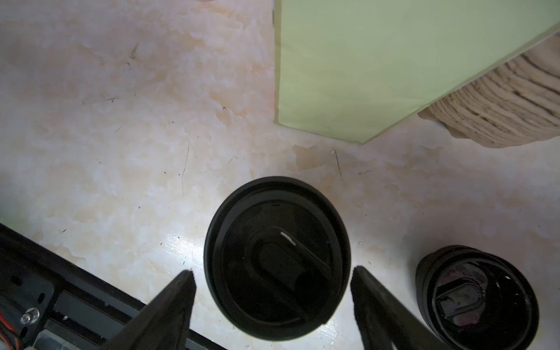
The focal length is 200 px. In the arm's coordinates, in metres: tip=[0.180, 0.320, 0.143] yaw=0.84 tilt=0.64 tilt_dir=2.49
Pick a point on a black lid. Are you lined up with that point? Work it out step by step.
Black lid: at (267, 303)
Going straight down, the gripper lands at: (271, 270)
Error right in the picture ~ -0.003 m
Error up in the picture ~ -0.016 m
Picture right, in the arm's axes = (cos(yaw), sin(yaw)) = (cos(0.84), sin(0.84)) = (0.667, 0.745)
Picture up, in the arm's axes = (-sin(yaw), cos(yaw)) = (-0.745, 0.667)
Move = error right * picture right + error up * picture up = -0.003 * (0.667, 0.745) + (-0.016) * (-0.745, 0.667) = (0.010, -0.013) m
Target = tip + move = (0.180, 0.320) + (0.010, -0.013) = (0.190, 0.307) m
Distance to move = sqrt(0.010**2 + (-0.013)**2) = 0.016 m
Lined up (within 0.02 m)? 0.016 < 0.02, so yes
